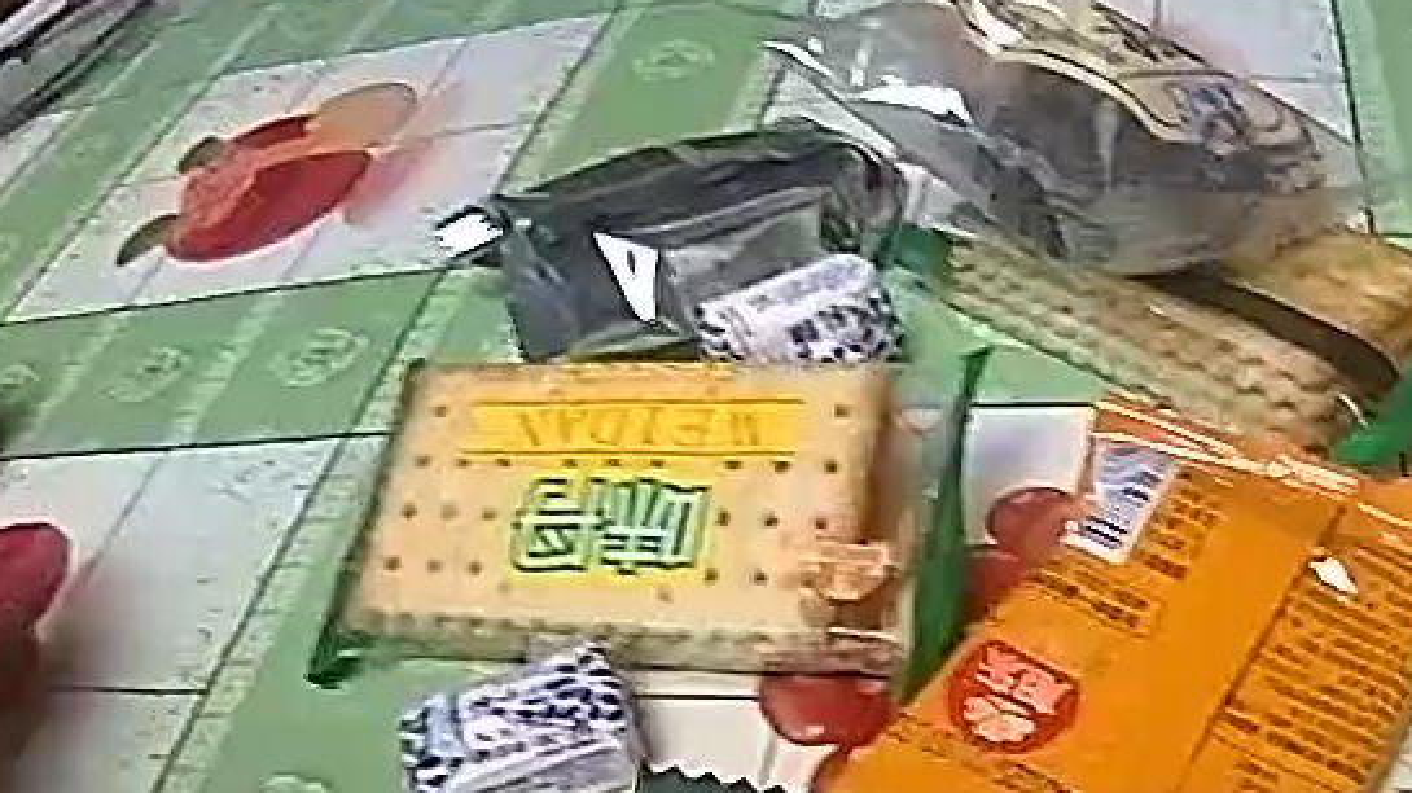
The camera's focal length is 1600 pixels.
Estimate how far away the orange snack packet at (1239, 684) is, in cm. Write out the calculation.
Actual size ≈ 5.7 cm
Endpoints: (1022, 578), (1390, 758)
Size in pixels = sqrt((1390 - 1022)^2 + (758 - 578)^2) = 410 px
Distance = focal length * actual size / size in pixels = 1600 * 5.7 / 410 = 22.2 cm
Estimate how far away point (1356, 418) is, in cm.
24.8
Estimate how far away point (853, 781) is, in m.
0.217
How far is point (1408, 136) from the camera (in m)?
0.333
